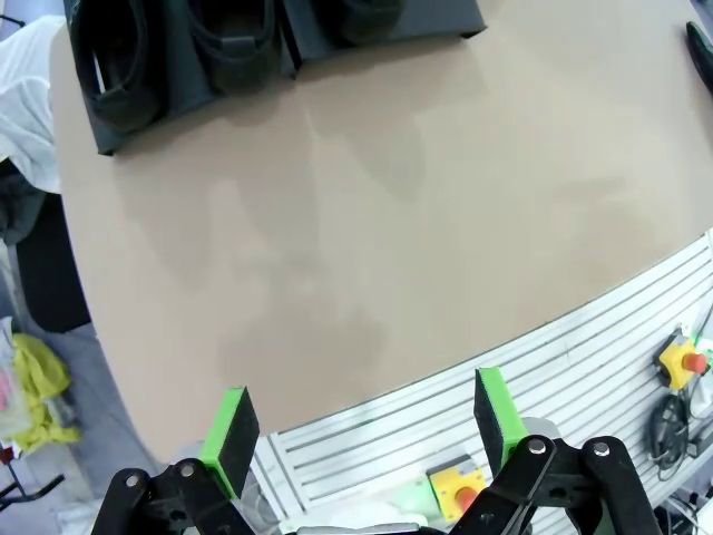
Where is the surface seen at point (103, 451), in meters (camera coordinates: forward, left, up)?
(1.209, 0.979, -0.663)

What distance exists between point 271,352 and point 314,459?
0.786 ft

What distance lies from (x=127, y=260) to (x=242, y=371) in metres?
0.175

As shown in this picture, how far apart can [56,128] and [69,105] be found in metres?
0.033

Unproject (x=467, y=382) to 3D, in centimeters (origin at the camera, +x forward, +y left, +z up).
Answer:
(58.1, -15.9, -15.9)

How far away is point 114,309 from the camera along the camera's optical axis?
0.386 meters

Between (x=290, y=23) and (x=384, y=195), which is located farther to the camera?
(x=384, y=195)

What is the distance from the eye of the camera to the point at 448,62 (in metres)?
0.434

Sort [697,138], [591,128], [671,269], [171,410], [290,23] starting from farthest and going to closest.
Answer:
[671,269]
[697,138]
[591,128]
[171,410]
[290,23]

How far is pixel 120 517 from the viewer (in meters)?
0.078

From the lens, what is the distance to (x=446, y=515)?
50.9cm

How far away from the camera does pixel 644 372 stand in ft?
2.062

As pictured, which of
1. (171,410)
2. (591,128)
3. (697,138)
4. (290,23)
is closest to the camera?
(290,23)

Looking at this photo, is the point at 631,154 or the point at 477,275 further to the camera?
the point at 631,154

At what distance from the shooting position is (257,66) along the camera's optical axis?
0.277 m

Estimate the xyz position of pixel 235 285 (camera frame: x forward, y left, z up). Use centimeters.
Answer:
(40.5, 13.0, -0.9)

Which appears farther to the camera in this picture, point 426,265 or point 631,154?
point 631,154

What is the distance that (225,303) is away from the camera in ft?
1.323

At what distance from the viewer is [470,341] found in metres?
0.438

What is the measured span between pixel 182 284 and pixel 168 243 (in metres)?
0.046

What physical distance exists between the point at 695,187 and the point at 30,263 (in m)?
1.450

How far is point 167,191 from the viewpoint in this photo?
0.393 m

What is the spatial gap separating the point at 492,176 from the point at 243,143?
0.923 ft
